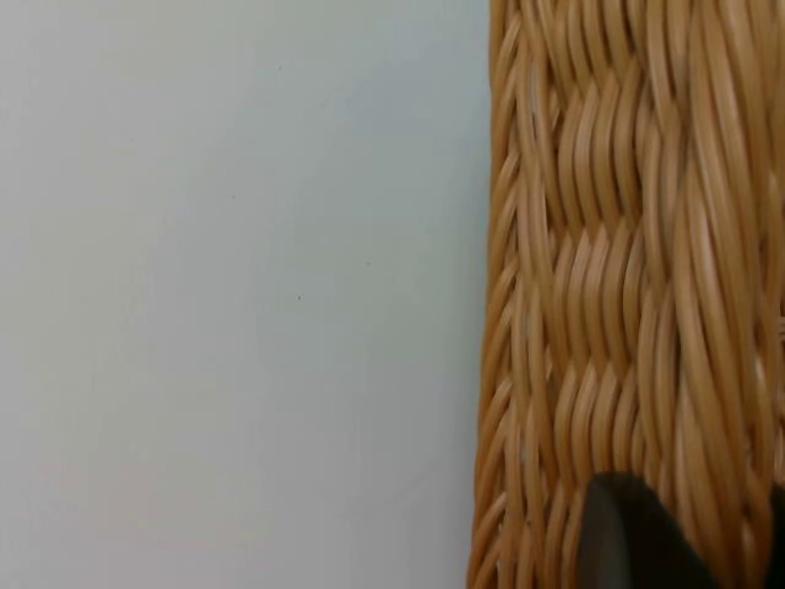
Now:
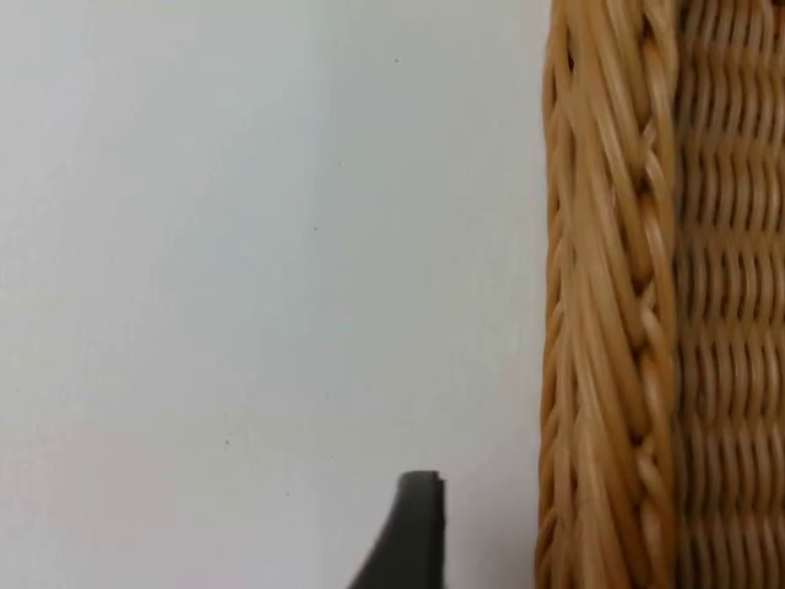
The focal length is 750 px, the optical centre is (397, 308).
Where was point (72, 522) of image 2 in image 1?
out of view
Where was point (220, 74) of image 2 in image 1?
out of view
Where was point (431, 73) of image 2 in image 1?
out of view
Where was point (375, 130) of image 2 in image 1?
out of view
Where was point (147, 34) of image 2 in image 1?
out of view
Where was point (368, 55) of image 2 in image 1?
out of view
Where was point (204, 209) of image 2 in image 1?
out of view
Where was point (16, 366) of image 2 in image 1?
out of view
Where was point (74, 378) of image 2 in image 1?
out of view
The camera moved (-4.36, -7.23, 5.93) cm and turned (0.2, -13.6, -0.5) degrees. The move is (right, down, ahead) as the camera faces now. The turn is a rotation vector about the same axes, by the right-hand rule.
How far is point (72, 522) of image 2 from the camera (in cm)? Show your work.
Match in image 1: out of view, so can't triangulate
Depth ≈ 15.7 cm
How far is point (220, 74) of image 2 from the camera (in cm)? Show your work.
Match in image 1: out of view, so can't triangulate
Depth ≈ 17.4 cm
